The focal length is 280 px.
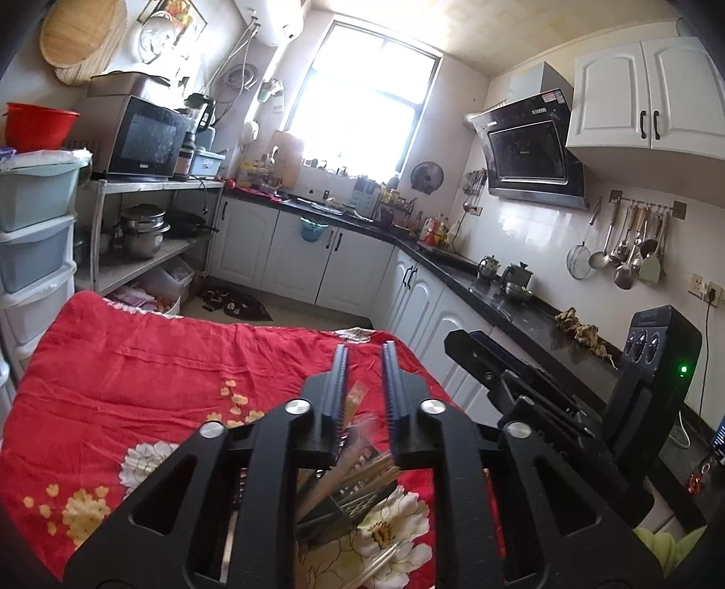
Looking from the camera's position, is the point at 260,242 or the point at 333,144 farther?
the point at 333,144

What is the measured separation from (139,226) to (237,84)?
136.8 cm

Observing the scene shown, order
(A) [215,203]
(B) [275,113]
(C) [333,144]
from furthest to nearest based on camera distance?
(C) [333,144]
(B) [275,113]
(A) [215,203]

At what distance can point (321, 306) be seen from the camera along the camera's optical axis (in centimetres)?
204.1

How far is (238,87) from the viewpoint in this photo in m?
1.50

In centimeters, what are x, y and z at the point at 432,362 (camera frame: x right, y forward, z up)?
(29.1, 110.3, -30.3)

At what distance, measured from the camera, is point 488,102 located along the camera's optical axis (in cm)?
210.3

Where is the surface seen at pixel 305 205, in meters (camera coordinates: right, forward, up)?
(-0.408, 1.927, 0.603)

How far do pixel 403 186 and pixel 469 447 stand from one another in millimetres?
2479

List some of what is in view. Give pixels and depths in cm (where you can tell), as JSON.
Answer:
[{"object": "holder", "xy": [358, 503], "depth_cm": 19.4}, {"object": "white L-shaped counter", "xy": [499, 295]}, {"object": "red cloth", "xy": [159, 363], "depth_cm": 35.7}, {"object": "wall", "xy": [540, 235], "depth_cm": 131.8}]

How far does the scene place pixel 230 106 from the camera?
5.221ft

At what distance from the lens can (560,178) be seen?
1.06 meters

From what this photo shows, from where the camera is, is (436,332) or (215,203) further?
(215,203)

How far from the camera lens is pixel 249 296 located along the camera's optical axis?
192.3 centimetres

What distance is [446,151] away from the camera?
2275 millimetres

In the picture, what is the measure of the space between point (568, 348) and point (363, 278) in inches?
58.34

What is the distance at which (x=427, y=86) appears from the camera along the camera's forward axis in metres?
2.15

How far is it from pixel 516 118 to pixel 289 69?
1.91m
